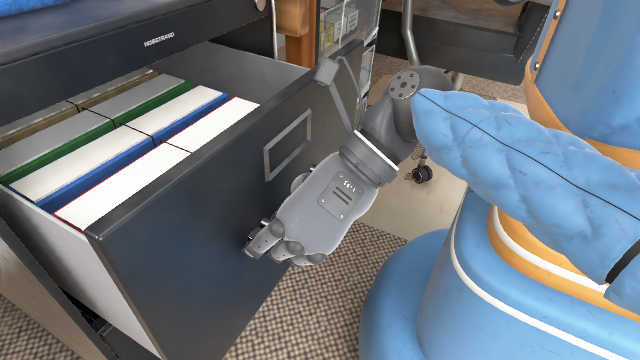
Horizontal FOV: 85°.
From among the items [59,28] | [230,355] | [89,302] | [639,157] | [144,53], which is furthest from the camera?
[230,355]

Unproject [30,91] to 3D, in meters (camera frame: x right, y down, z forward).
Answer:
(-0.260, -0.079, 0.312)

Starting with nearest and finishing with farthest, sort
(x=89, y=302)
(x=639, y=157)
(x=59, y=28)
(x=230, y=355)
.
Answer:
(x=639, y=157) < (x=59, y=28) < (x=89, y=302) < (x=230, y=355)

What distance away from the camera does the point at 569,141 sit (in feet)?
0.745

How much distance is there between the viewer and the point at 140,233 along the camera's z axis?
0.252 meters

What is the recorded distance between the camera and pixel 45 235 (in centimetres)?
35.9

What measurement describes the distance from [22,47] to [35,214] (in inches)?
5.88

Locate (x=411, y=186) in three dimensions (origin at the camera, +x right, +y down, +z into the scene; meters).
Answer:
(0.335, 0.024, 1.274)

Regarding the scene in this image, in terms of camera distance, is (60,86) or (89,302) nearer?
(60,86)

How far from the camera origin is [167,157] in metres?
0.436

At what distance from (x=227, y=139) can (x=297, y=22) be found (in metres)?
0.361

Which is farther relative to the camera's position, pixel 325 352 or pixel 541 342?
pixel 325 352

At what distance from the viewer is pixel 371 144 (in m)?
0.322

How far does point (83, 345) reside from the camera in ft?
1.908

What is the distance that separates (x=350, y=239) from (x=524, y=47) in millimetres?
735

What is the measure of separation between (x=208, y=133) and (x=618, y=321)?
1.807 feet

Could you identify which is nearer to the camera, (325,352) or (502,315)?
(502,315)

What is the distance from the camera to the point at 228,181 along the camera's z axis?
328mm

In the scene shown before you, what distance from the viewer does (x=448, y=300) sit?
0.518 metres

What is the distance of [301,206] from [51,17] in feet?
1.030

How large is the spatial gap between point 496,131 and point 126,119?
0.494 m

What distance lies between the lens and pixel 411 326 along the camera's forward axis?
67.0cm

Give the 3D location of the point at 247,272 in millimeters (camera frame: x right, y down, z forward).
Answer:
(-90, 115, 434)
